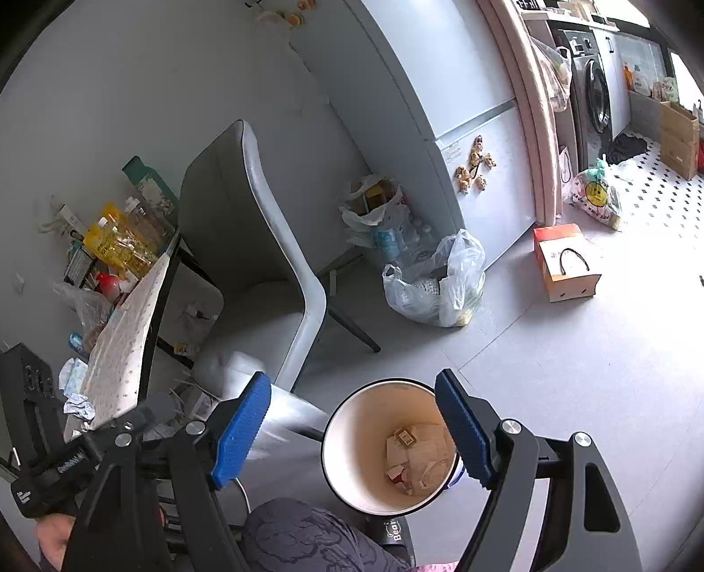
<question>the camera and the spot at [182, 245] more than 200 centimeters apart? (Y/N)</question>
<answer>N</answer>
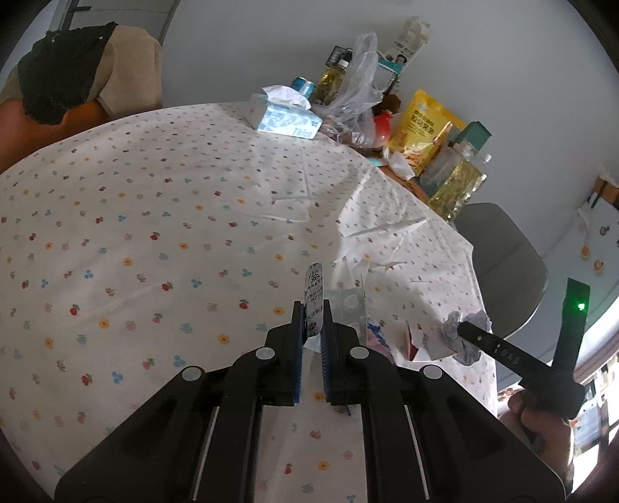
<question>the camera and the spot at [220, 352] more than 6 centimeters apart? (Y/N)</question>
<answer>Y</answer>
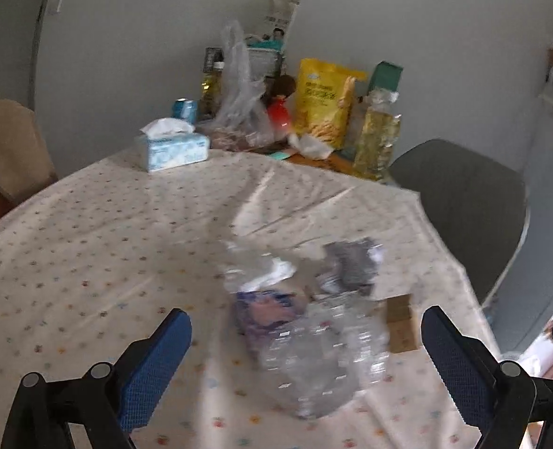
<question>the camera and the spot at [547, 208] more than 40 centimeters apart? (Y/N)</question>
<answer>Y</answer>
